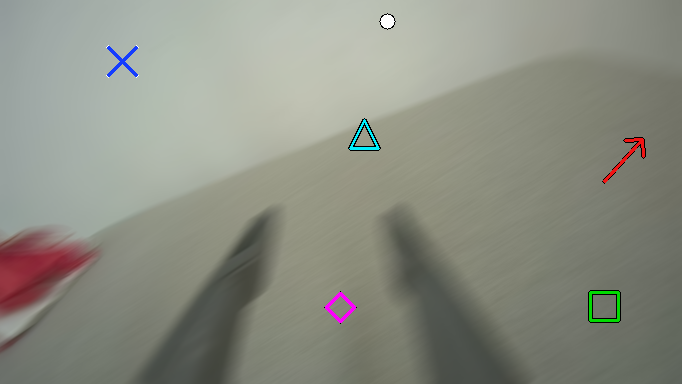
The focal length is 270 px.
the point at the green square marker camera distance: 14 cm
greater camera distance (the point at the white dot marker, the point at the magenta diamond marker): The point at the white dot marker
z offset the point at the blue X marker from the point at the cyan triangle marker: 15 cm
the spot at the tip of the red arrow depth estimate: 21 cm
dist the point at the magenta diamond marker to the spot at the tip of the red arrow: 27 cm
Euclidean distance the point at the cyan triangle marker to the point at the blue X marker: 55 cm
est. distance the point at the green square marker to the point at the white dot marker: 54 cm
